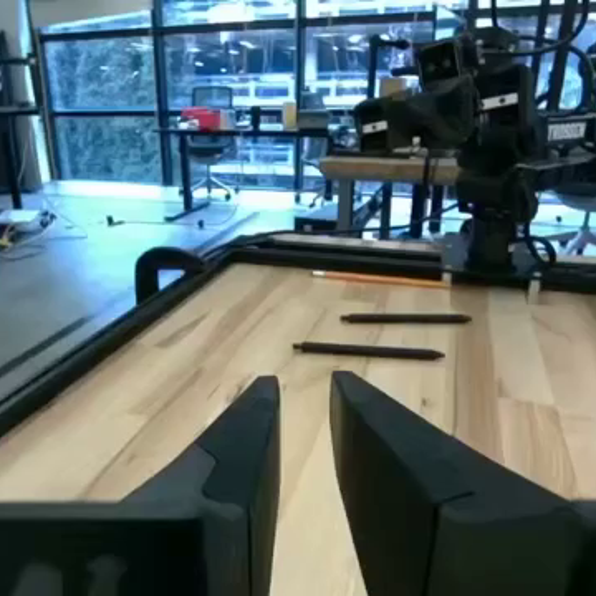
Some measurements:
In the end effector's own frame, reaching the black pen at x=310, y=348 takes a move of 47 mm right, 171 mm down and 394 mm forward.
